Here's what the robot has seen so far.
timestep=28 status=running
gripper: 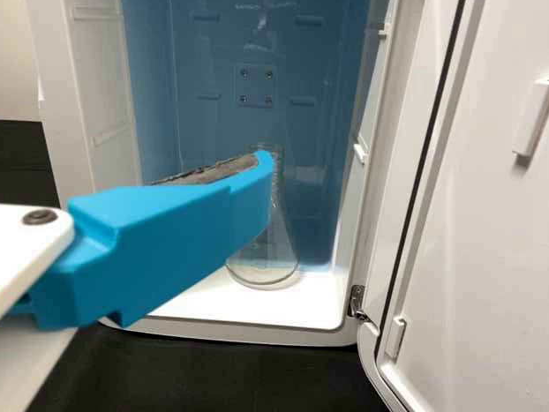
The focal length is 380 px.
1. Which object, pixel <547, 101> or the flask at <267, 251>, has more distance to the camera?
The flask at <267, 251>
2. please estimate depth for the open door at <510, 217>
7.6 inches
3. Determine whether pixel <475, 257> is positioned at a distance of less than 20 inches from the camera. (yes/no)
Yes
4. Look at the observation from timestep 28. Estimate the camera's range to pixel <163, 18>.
16.0 inches
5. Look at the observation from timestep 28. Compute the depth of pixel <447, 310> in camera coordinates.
9.5 inches
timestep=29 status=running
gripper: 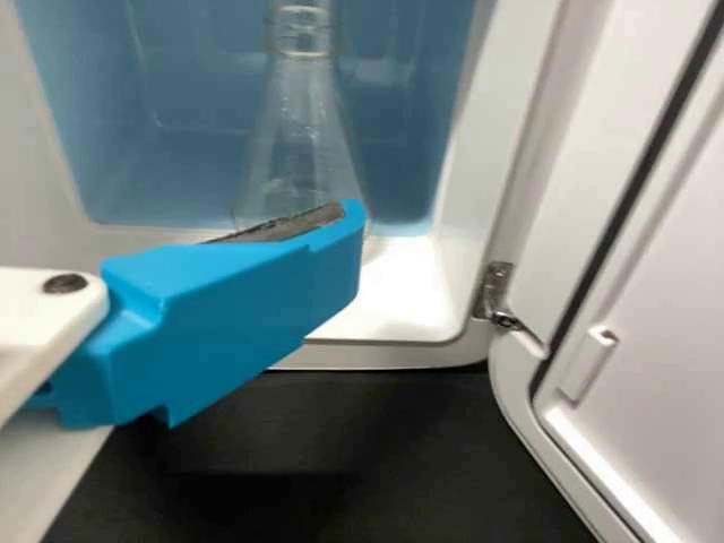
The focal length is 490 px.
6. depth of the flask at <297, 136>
9.3 inches
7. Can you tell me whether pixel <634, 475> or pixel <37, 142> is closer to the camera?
Pixel <634, 475>
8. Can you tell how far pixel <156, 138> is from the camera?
14.0 inches
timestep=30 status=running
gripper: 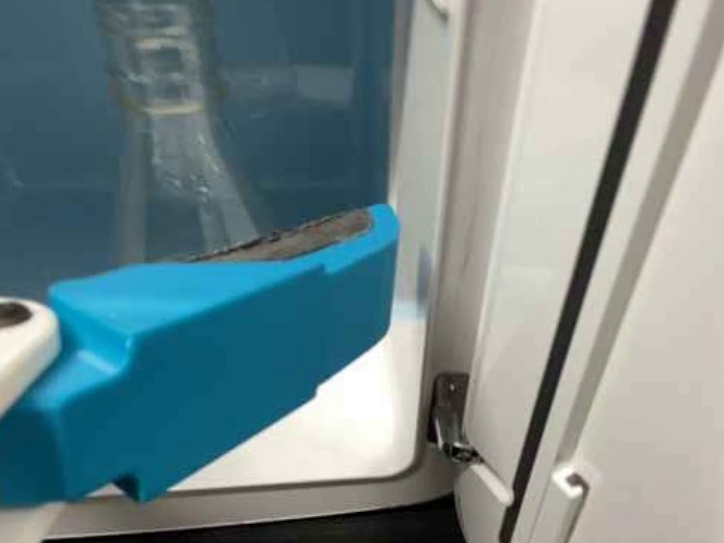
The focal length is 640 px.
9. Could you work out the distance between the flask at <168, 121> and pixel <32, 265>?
6.1 inches
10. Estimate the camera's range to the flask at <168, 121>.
8.6 inches
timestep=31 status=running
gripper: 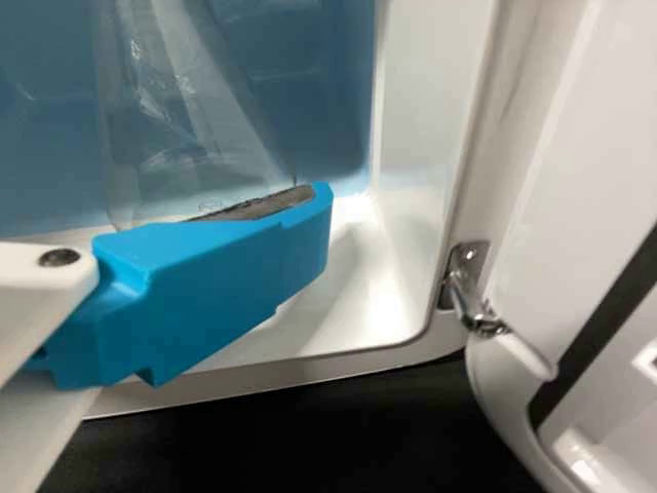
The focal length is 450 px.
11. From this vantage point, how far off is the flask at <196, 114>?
6.3 inches
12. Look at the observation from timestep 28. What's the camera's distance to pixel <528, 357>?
7.5 inches
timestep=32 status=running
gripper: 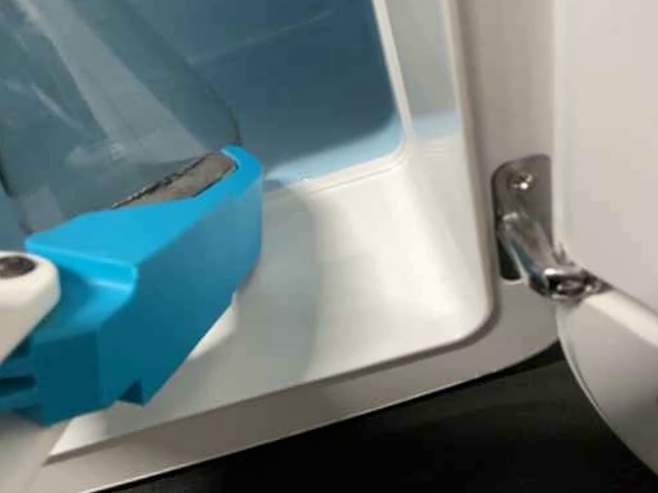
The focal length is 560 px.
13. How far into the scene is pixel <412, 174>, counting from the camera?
7.5 inches
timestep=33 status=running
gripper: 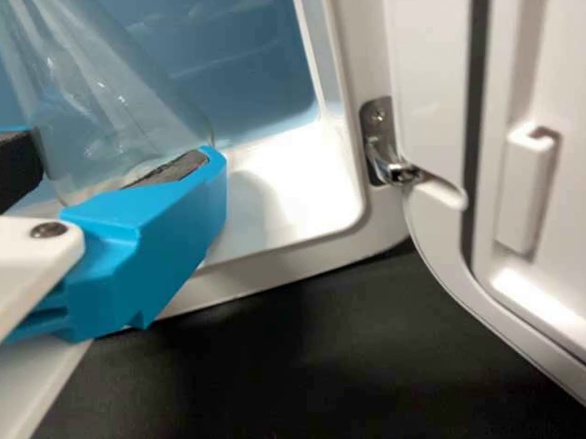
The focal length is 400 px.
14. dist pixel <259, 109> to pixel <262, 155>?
0.9 inches
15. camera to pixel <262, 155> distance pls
8.4 inches
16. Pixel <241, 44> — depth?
7.4 inches
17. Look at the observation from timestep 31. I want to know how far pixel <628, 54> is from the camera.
3.0 inches
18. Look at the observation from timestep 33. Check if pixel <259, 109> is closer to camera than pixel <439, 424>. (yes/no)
No
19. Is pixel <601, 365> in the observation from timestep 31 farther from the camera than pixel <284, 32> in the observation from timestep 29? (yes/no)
No
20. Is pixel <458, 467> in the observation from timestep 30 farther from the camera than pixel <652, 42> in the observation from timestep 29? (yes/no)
Yes
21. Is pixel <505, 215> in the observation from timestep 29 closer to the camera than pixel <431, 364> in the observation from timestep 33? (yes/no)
No
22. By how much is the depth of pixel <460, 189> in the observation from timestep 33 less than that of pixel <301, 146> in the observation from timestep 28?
14.6 inches
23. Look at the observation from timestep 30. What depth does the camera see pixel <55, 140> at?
13.9 inches
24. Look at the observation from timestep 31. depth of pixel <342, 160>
9.3 inches
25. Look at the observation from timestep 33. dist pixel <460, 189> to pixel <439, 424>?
3.0 inches
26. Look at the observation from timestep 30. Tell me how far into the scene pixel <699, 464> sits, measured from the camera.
5.1 inches
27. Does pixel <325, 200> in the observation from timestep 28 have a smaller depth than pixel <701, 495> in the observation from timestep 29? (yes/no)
No
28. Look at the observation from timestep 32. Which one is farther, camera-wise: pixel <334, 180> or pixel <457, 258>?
Pixel <334, 180>
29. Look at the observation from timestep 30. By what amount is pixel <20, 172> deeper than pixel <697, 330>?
9.4 inches
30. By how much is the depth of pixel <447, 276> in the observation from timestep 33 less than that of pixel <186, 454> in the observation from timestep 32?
1.0 inches
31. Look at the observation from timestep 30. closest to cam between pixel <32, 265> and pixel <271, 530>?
Pixel <271, 530>
